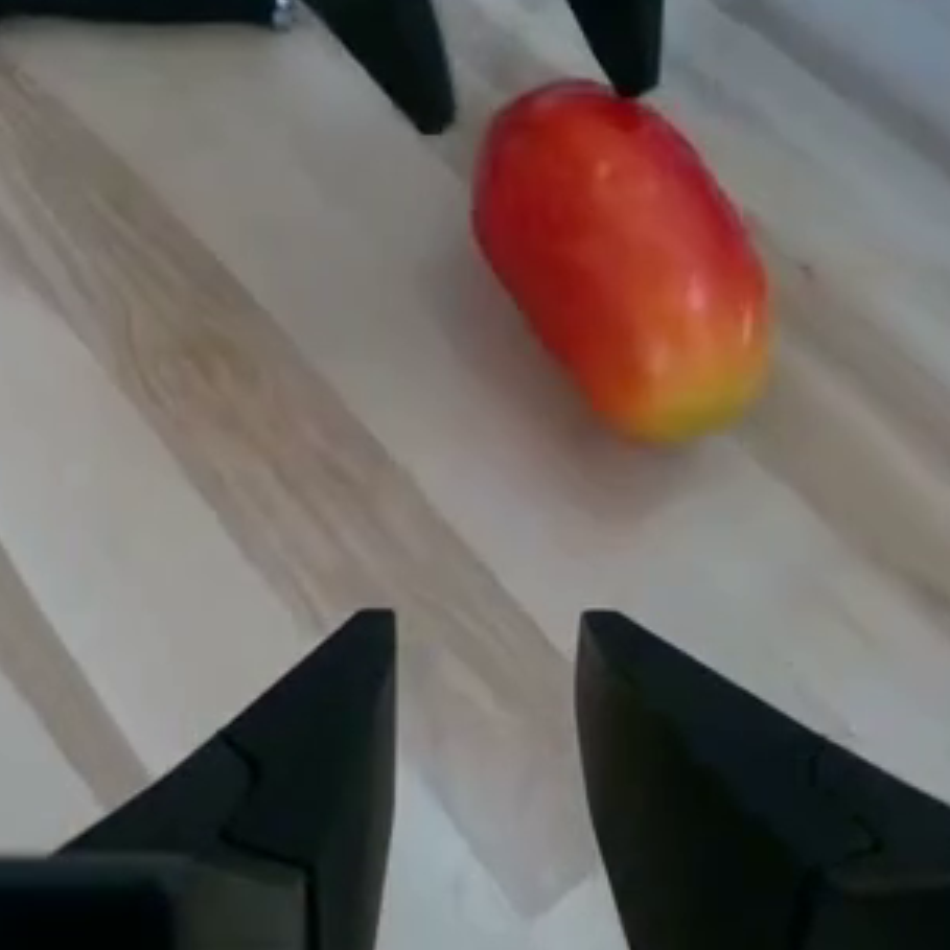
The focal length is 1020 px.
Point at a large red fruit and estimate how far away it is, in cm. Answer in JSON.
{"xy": [612, 236], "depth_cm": 23.9}
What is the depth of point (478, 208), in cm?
27.1
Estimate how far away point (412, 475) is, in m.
0.251
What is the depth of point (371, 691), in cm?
8.4
